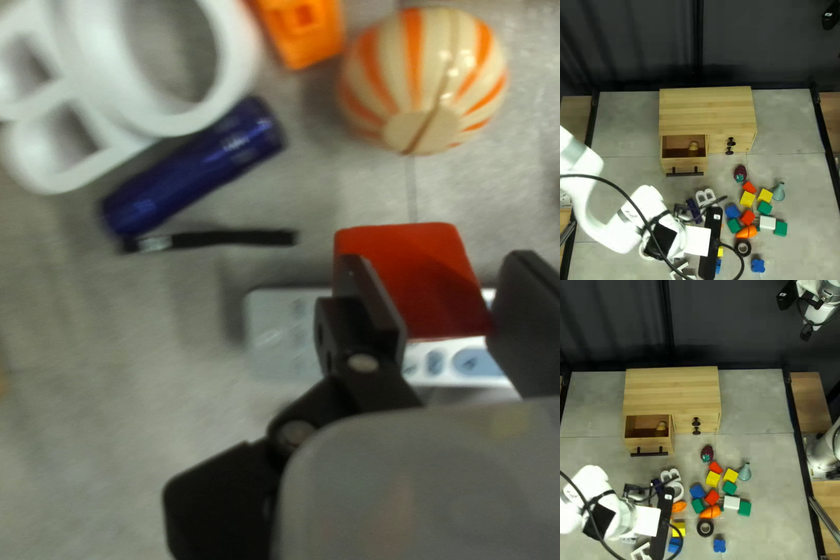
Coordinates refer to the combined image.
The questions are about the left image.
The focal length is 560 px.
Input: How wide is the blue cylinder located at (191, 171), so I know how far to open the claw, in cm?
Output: 2.1 cm.
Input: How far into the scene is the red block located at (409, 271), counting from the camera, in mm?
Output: 166 mm.
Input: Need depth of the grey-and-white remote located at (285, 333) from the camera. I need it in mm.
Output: 234 mm.
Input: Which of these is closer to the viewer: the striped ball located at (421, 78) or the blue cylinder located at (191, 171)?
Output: The striped ball.
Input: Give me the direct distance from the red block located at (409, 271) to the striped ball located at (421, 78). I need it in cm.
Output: 5.7 cm.
